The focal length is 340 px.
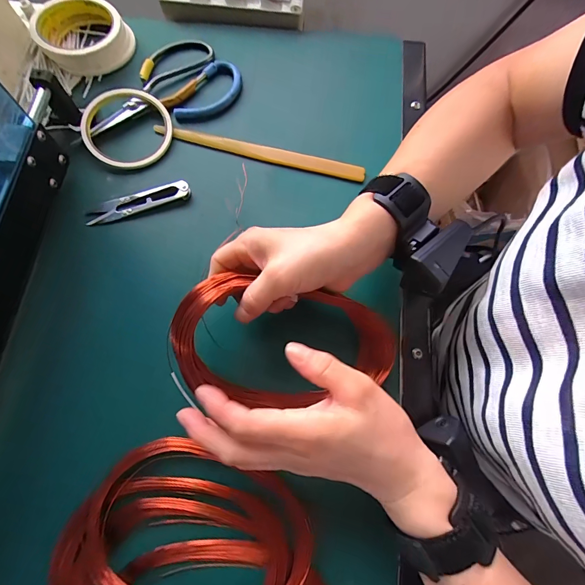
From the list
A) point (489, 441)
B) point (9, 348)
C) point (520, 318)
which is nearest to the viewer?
point (520, 318)

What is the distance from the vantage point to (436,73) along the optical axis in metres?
1.212

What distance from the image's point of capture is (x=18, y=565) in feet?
0.844

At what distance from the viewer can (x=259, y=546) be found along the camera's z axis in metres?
0.252

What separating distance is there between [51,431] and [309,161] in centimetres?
34.9

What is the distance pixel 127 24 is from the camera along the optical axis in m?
0.404

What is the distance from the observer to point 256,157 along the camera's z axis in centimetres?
35.8

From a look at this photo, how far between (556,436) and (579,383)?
32mm

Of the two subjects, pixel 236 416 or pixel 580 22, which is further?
pixel 580 22

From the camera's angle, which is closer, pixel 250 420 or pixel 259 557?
pixel 250 420

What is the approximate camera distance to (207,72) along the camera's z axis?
1.259 ft

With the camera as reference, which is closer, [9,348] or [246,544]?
[246,544]

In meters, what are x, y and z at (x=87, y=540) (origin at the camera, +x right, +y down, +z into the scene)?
(-0.144, 0.174, 0.238)

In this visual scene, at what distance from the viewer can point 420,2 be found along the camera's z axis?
2.816 feet

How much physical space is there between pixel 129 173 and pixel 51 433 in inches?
10.12

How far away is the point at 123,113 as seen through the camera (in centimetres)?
36.1

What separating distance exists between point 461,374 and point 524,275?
10.9 cm

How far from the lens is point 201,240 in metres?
0.360

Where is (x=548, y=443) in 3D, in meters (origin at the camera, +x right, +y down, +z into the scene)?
(0.145, 0.085, 0.190)

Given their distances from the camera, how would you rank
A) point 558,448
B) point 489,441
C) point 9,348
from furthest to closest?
1. point 9,348
2. point 489,441
3. point 558,448

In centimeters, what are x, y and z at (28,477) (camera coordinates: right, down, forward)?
(-21.7, 15.2, 27.6)

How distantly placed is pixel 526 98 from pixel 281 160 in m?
0.214

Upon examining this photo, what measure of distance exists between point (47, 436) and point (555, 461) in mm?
372
